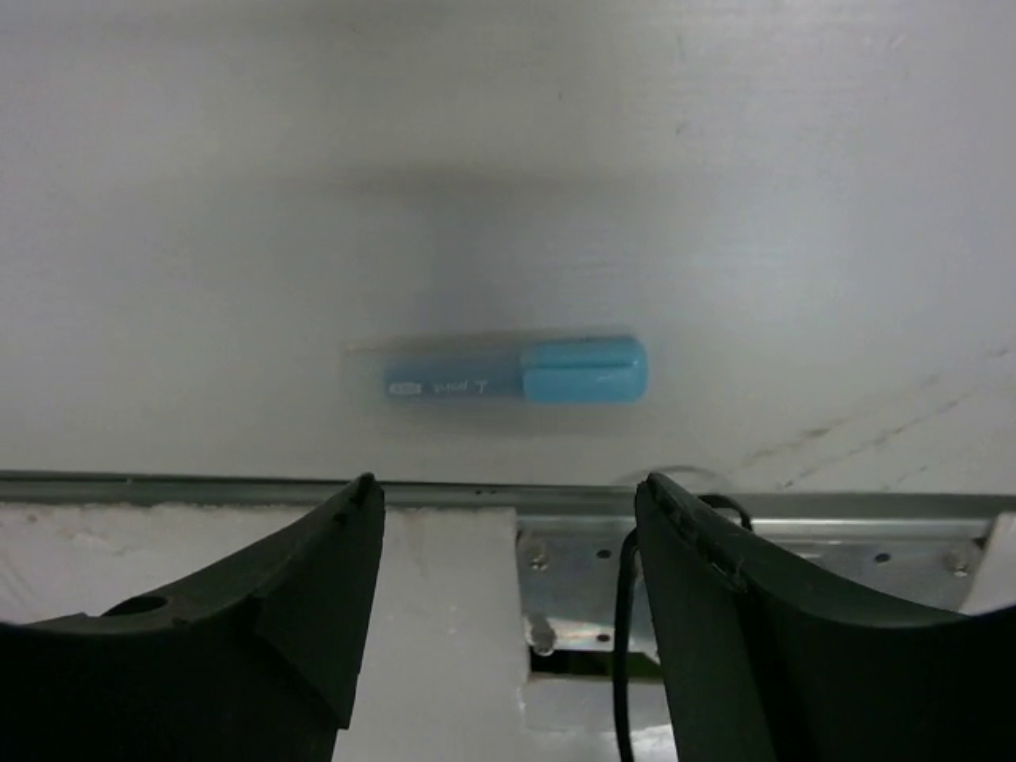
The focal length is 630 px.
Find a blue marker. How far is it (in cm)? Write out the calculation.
Pixel: (580, 372)
Edge pixels: (386, 369), (646, 369)
Size in pixels = 646 − 386 = 260 px
Real size ≈ 10.0 cm
Depth = focal length × real size / size in pixels = 630 × 10.0 / 260 = 24.2 cm
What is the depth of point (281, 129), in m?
0.202
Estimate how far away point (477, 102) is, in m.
0.192
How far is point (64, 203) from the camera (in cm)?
22.2
